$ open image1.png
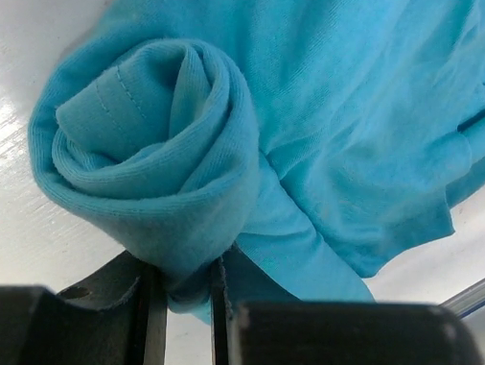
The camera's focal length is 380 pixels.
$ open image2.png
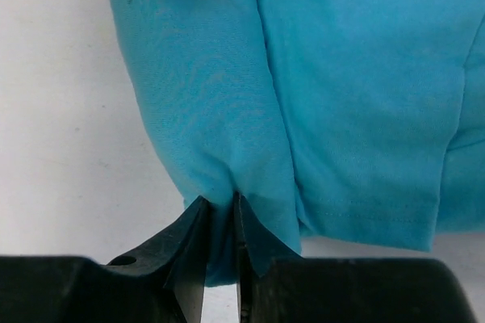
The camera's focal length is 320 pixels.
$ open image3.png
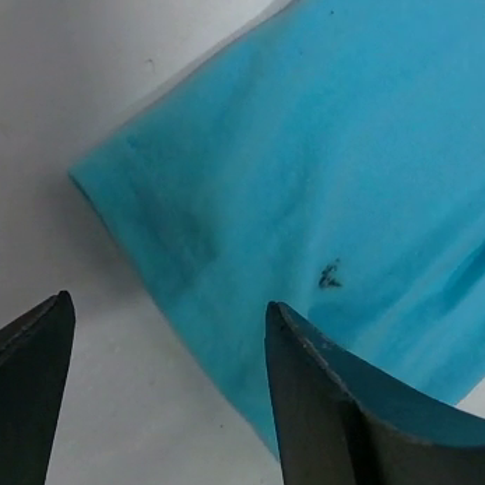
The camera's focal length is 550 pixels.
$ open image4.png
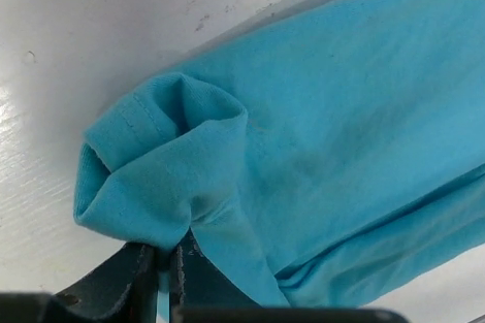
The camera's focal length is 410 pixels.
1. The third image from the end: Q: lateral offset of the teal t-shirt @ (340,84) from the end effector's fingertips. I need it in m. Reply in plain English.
0.052 metres right, more or less.
